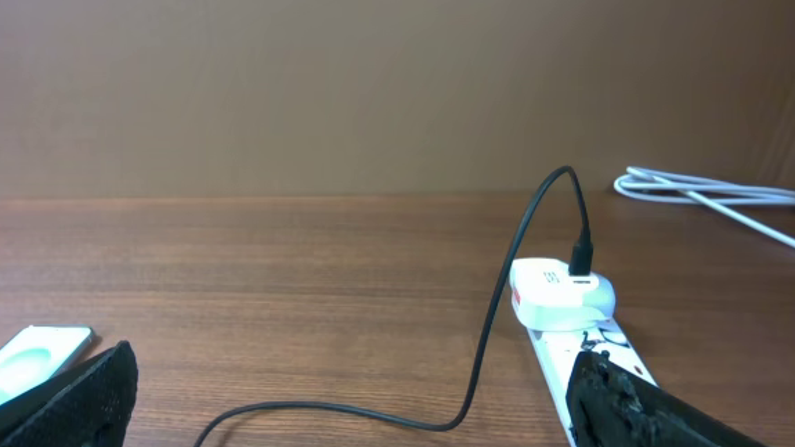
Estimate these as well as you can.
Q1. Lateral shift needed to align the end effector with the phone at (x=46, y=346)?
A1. Maybe 25.6 cm left.

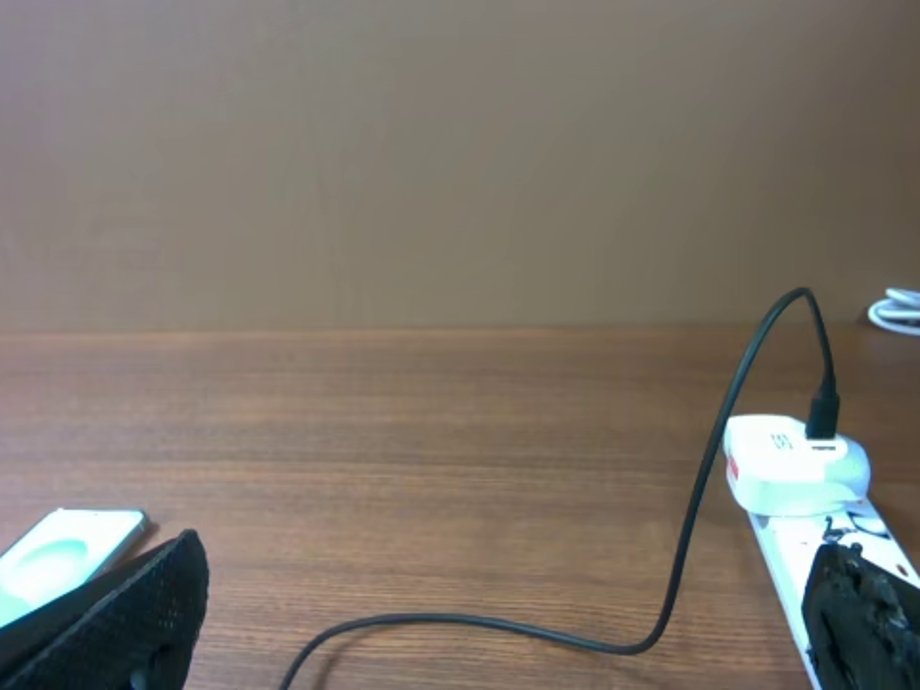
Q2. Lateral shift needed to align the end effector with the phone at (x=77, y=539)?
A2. Maybe 25.7 cm left.

